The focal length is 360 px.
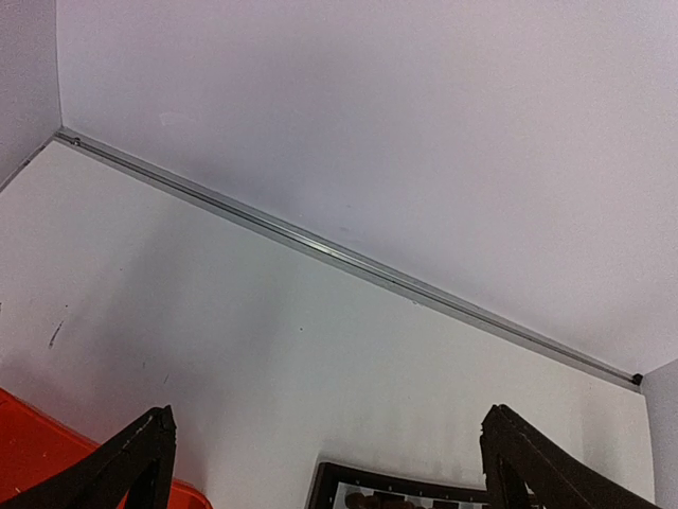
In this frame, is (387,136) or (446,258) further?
(446,258)

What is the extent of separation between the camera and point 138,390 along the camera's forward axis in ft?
0.792

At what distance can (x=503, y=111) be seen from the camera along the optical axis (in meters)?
0.266

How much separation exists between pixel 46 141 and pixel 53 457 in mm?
362

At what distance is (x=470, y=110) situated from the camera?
0.274m

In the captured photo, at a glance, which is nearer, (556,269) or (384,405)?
(384,405)

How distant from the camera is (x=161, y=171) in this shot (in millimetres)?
386

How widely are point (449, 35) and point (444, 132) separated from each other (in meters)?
0.088

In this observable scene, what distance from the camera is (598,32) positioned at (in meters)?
0.189

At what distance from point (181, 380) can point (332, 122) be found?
25.6cm

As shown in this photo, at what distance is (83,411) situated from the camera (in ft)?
0.696

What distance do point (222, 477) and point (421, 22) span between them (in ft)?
1.231

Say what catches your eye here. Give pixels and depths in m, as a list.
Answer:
- metal rail (319, 249): 0.410 m

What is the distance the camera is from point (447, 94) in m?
0.269

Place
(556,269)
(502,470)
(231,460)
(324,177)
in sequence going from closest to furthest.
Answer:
(502,470) → (231,460) → (324,177) → (556,269)

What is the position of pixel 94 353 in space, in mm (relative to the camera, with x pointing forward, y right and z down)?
(242, -190, 85)

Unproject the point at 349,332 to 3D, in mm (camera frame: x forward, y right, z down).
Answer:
(351, 20, 83)

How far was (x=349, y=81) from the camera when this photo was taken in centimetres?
27.8
